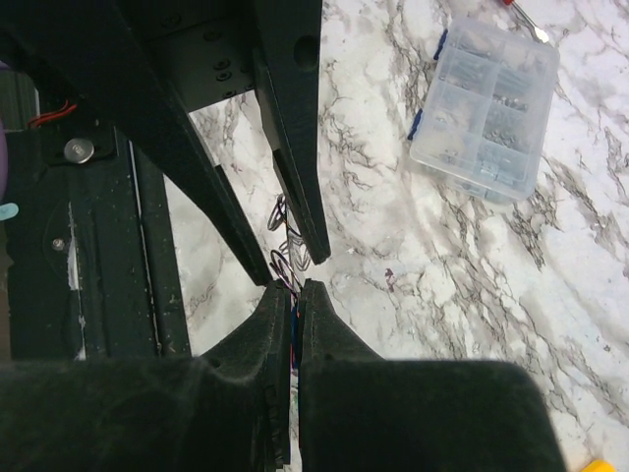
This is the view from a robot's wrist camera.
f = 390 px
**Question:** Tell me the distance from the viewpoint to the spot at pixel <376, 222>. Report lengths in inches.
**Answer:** 16.4 in.

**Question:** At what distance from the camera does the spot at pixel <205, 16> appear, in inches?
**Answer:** It's roughly 4.5 in from the lens.

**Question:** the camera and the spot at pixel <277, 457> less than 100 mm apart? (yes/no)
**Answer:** yes

